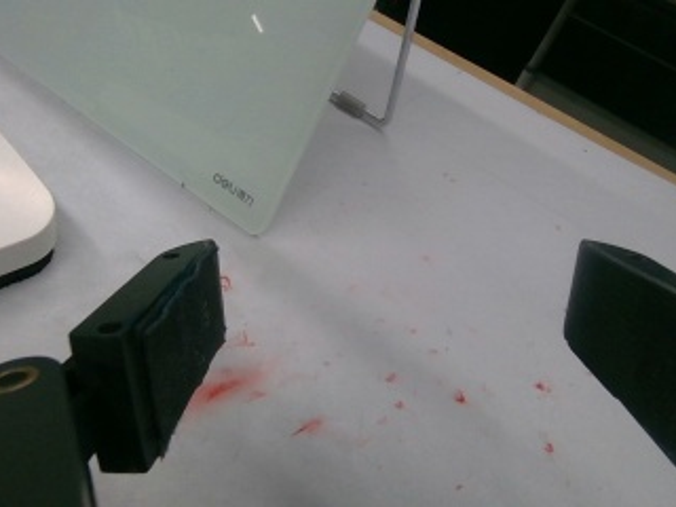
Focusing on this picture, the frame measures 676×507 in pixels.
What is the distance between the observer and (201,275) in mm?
87

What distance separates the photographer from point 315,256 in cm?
20.1

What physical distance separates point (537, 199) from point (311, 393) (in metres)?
0.209

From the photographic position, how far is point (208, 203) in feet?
0.668

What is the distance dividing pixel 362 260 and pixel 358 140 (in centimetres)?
10.1

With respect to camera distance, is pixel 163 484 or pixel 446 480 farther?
pixel 446 480

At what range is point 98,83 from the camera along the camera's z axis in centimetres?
21.7

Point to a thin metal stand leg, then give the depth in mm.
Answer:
[402,66], 257 mm

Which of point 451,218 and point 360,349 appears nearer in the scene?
point 360,349

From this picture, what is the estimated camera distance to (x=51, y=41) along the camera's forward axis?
0.736 feet

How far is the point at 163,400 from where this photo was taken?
72 mm

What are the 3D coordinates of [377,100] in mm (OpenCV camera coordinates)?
(28, -109, 325)

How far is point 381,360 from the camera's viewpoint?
0.566 feet

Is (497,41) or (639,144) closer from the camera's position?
(639,144)

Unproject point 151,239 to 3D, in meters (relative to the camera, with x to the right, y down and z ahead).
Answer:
(-0.073, -0.005, 0.184)

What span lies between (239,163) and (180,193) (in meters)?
0.033

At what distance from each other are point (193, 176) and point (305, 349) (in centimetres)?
9.4

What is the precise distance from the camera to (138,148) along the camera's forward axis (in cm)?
21.4
